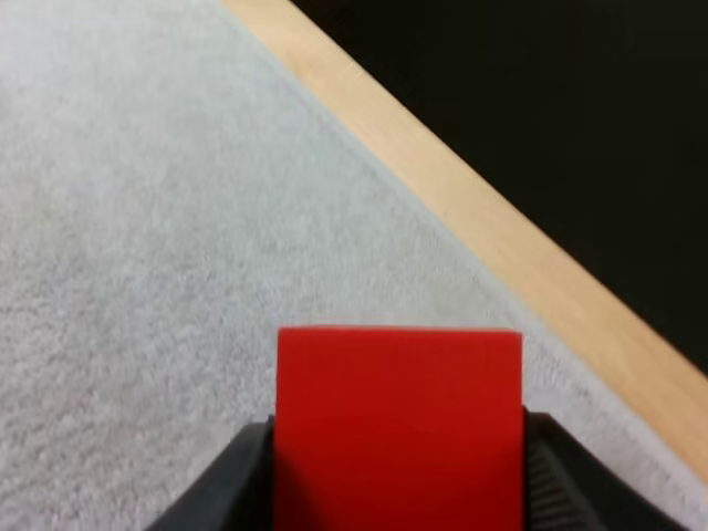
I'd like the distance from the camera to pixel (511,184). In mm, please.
Approximately 321 mm.
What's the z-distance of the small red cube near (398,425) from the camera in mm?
Approximately 104 mm.
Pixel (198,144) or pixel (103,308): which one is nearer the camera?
pixel (103,308)
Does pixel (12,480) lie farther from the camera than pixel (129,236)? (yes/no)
no
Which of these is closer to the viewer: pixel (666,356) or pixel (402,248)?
Pixel (666,356) is nearer the lens.
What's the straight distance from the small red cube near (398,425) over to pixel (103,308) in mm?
Just about 181 mm.
